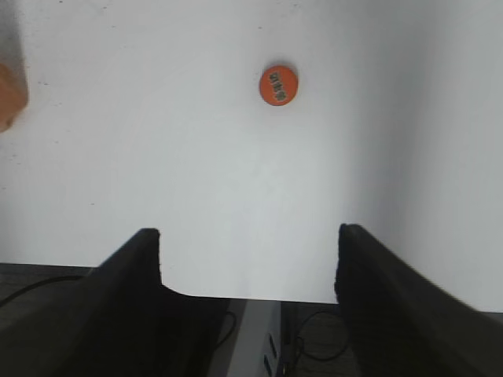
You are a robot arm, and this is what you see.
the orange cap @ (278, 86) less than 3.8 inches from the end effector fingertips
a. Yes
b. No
b

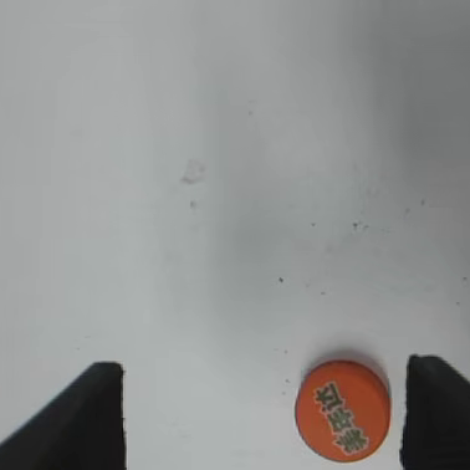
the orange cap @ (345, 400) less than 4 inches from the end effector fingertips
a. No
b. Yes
b

